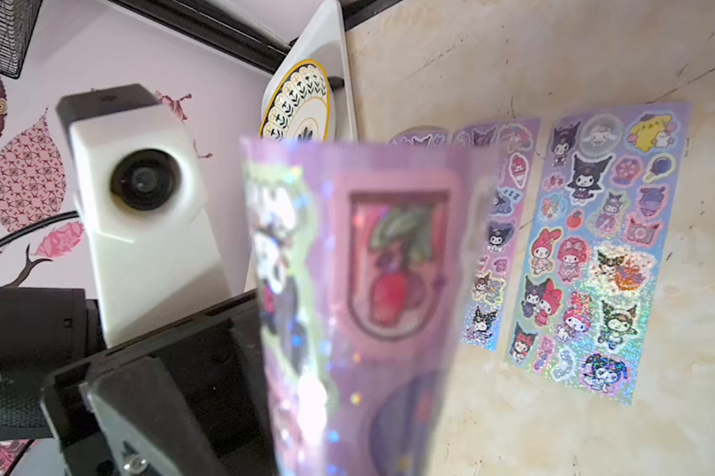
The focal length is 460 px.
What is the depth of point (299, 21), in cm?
72.2
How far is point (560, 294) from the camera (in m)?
0.317
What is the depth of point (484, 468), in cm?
34.7
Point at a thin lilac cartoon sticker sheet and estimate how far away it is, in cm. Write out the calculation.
Position in the image: (616, 152)
Endpoints: (531, 228), (661, 254)
Span in pixels = √((661 − 531)² + (254 − 228)²) = 133 px
Actual span ≈ 8.4 cm
Distance from the camera = focal length × actual span / span in pixels = 460 × 8.4 / 133 = 29.1 cm
